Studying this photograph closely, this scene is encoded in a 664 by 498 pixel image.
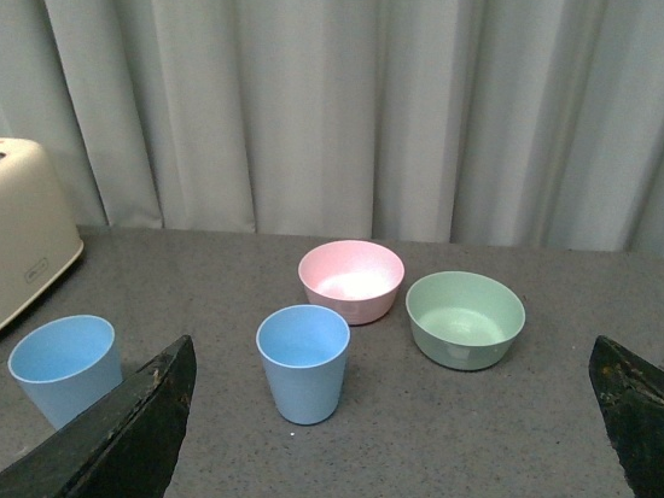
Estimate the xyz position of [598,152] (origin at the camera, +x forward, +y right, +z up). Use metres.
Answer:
(0.630, 0.357, 0.130)

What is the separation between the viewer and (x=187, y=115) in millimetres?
612

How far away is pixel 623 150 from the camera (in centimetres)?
61.0

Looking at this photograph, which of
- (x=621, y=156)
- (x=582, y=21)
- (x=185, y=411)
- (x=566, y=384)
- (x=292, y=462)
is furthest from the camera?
(x=621, y=156)

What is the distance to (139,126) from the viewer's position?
2.136 ft

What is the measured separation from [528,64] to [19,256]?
631mm

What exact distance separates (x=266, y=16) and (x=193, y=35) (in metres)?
0.087

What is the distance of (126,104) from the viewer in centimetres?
62.3

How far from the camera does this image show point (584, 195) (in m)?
0.664

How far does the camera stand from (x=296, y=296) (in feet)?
1.920

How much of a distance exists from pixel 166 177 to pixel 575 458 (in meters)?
0.601

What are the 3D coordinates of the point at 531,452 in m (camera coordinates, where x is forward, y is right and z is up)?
(0.396, 0.166, -0.170)

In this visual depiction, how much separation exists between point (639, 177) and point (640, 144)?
0.048 m

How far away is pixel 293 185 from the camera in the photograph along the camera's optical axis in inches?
26.49

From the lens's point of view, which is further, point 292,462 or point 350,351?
point 350,351

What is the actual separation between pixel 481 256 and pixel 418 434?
321mm

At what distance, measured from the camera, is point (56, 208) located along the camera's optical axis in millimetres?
593

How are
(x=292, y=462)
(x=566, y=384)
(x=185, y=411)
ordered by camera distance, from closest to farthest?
(x=185, y=411) < (x=292, y=462) < (x=566, y=384)

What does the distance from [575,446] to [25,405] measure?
19.37 inches

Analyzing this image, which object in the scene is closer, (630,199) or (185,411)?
(185,411)

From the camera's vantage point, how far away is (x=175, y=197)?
0.709m

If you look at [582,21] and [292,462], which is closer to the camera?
[292,462]

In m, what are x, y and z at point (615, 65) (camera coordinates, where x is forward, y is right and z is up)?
(0.575, 0.348, 0.226)
